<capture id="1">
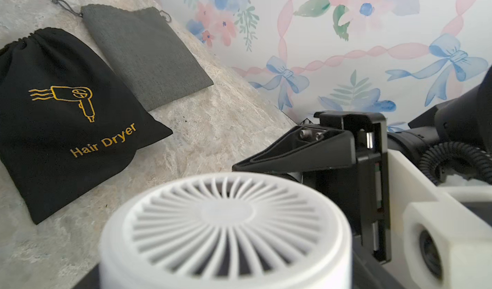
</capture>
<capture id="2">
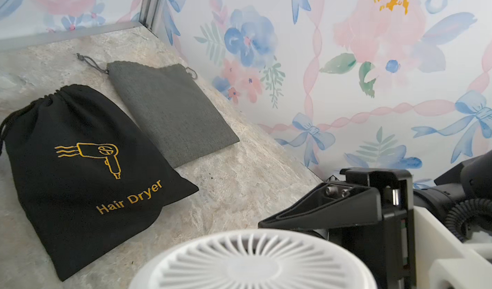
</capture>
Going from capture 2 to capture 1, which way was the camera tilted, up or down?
down
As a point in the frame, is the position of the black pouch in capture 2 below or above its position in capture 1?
below
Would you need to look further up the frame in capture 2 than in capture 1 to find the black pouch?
no
